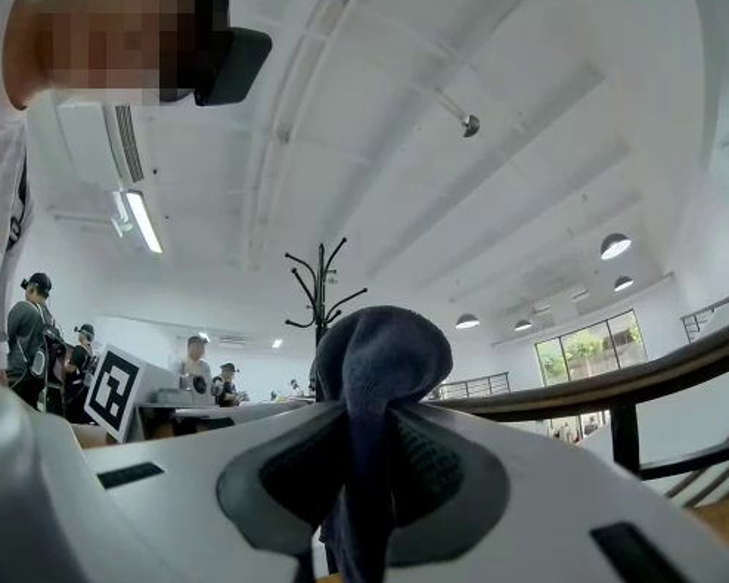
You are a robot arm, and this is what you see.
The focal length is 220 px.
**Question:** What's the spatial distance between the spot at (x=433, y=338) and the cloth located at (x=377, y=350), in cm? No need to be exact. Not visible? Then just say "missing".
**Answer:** Approximately 3 cm.

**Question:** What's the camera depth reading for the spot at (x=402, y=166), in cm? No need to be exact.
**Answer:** Approximately 327 cm.

